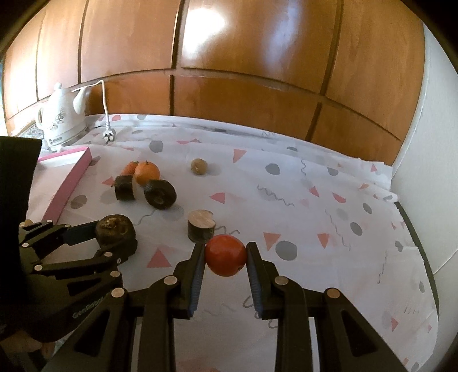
[request] From this photo, how wide is the red tomato in cm? Use a full sentence.
[reply] The physical width of the red tomato comes out to 2.9 cm.
[request] What's the as-the-crow-flies distance from the red tomato located at (225,252) to the patterned cloth located at (318,211) in cm? Use a full sentence.
[reply] In the real scene, the red tomato located at (225,252) and the patterned cloth located at (318,211) are separated by 22.3 cm, point to point.
[request] In this picture, how far from the camera is the patterned cloth in cm? Use a full sentence.
[reply] The distance between the lens and the patterned cloth is 26.7 cm.
